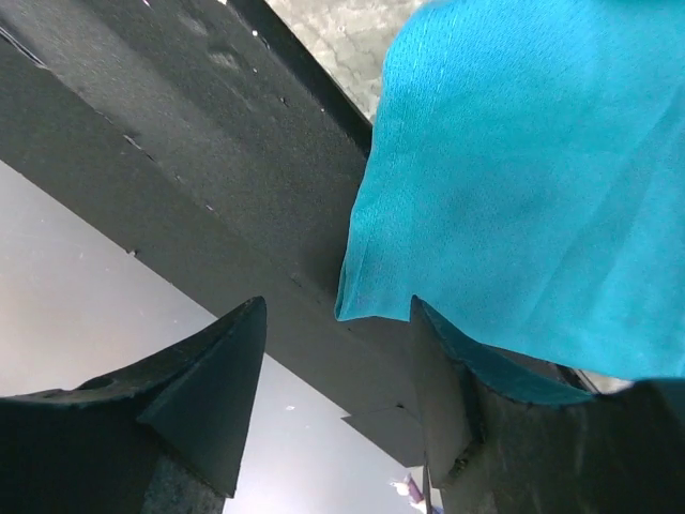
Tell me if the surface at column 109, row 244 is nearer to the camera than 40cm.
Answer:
Yes.
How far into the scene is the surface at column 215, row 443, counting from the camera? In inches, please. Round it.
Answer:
4in.
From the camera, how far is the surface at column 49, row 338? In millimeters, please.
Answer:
247mm.
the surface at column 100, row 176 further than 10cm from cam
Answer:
Yes.
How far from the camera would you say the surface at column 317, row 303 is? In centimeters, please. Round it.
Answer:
19cm.
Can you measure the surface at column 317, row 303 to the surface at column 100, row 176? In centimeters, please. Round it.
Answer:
10cm.
